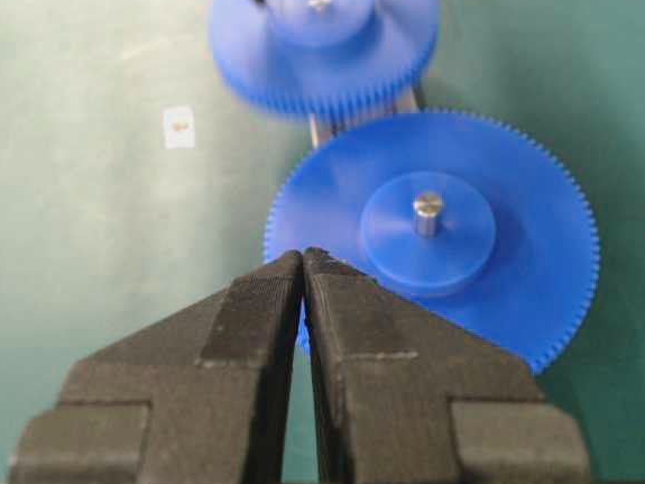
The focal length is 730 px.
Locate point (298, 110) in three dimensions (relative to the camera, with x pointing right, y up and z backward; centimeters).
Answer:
(-1.1, 6.3, -35.2)

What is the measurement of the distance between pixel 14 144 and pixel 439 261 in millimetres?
286

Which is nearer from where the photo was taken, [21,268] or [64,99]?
[21,268]

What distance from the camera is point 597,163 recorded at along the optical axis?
0.40m

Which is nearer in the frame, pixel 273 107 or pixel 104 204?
pixel 273 107

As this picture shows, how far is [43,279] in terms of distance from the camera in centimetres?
39.9

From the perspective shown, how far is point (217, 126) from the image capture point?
0.44 metres

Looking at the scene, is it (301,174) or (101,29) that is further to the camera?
(101,29)

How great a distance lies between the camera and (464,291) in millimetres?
313

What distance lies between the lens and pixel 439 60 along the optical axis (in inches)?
17.51

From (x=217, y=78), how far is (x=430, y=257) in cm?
21.5

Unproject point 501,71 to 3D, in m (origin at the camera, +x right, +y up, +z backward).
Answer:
(0.107, 0.101, -0.436)

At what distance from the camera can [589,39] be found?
441mm

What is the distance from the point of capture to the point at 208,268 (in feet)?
1.28

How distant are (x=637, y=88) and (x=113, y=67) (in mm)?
321

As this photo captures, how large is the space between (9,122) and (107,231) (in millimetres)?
114

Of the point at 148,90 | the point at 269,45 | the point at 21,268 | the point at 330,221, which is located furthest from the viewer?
the point at 148,90

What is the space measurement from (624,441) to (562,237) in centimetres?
9.6

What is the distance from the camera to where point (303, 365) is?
35.6cm

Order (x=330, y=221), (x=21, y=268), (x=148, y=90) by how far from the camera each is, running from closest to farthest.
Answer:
(x=330, y=221) < (x=21, y=268) < (x=148, y=90)

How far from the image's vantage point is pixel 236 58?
0.36m

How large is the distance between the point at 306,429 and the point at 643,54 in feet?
0.96

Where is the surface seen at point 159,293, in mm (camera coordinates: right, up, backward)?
(-86, -27, -387)
